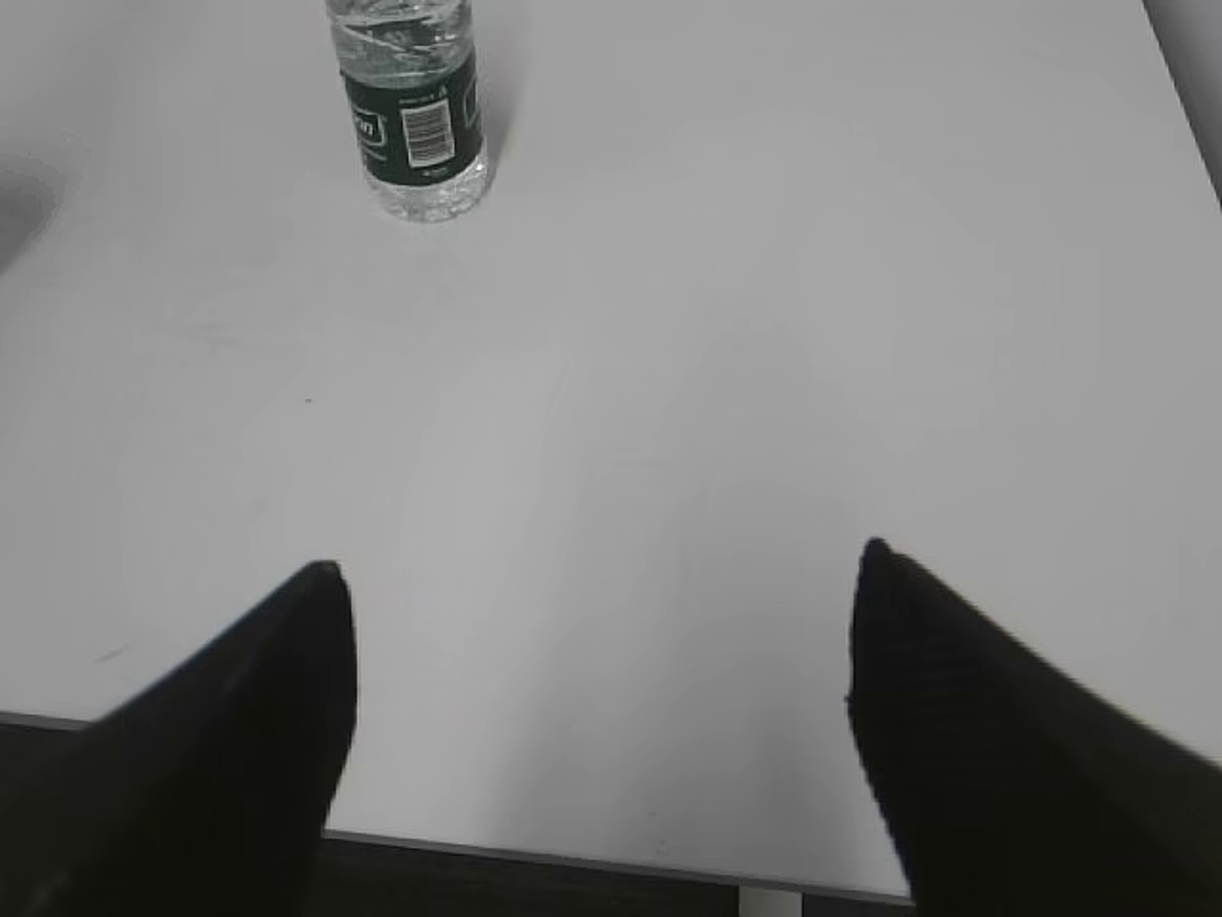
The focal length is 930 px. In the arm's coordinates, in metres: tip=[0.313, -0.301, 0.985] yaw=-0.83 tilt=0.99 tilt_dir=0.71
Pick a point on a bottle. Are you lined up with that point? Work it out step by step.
Bottle: pixel (411, 106)
Going straight down, the gripper lands at: (566, 861)
Gap right in the image ≈ -0.068 m
Gap up in the image ≈ 0.286 m
Image right, in the arm's axes = (cos(yaw), sin(yaw)) = (cos(-0.83), sin(-0.83)) = (0.675, -0.738)
Image up, in the arm's axes = (-sin(yaw), cos(yaw)) = (0.738, 0.675)
Move = gap right * image right + gap up * image up = -0.068 * (0.675, -0.738) + 0.286 * (0.738, 0.675) = (0.165, 0.243) m
New position = tip + move = (0.313, -0.301) + (0.165, 0.243) = (0.478, -0.058) m
Length of the move = sqrt(0.165^2 + 0.243^2) = 0.294 m
Lined up (within 0.02 m)? 0.294 >= 0.02, so no
